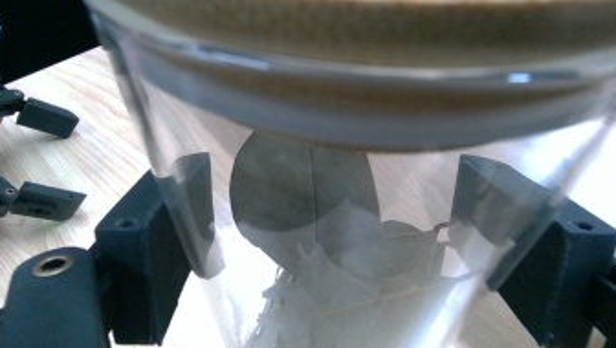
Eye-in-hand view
<question>depth check: the point at column 127, row 173 beyond the point at column 178, row 277? Yes or no?</question>
<answer>yes</answer>
<question>0.92 m — is the point at column 57, row 76 closer than that to the camera? Yes or no?</question>
<answer>yes</answer>
<question>depth of the point at column 59, row 24
Answer in a sentence.</question>
<answer>The point at column 59, row 24 sits about 1.097 m away.</answer>
<question>Work out how far the point at column 57, row 76 is from the point at column 178, row 277. Tell me briefly.</question>
<answer>Estimated: 0.408 m.</answer>
